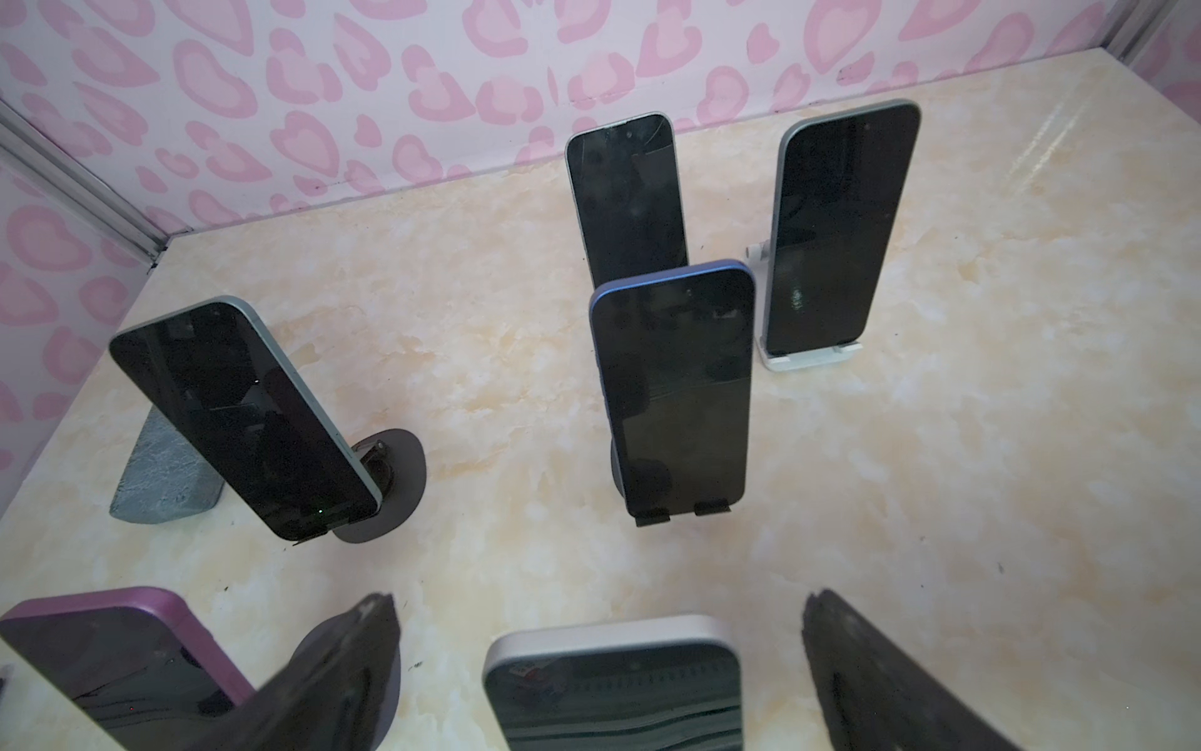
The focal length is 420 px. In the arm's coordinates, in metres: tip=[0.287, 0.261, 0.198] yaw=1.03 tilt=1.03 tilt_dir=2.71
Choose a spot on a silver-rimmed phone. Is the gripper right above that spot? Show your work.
Silver-rimmed phone: at (611, 689)
Going straight down, the gripper lands at: (612, 624)
Offset right in the image ≈ -0.003 m
Offset up in the image ≈ -0.015 m
Image right, in the arm's axes = (cos(yaw), sin(yaw)) = (cos(1.03), sin(1.03)) = (0.515, 0.857)
Image up, in the arm's axes = (-sin(yaw), cos(yaw)) = (-0.857, 0.515)
Move = offset right × image right + offset up × image up = -0.003 × (0.515, 0.857) + (-0.015) × (-0.857, 0.515) = (0.011, -0.010) m
New position = tip + move = (0.287, 0.261) + (0.011, -0.010) = (0.298, 0.251) m
Distance to move = √(0.011² + (-0.010)²) = 0.015 m
Lined up (within 0.02 m)? 0.015 < 0.02, so yes
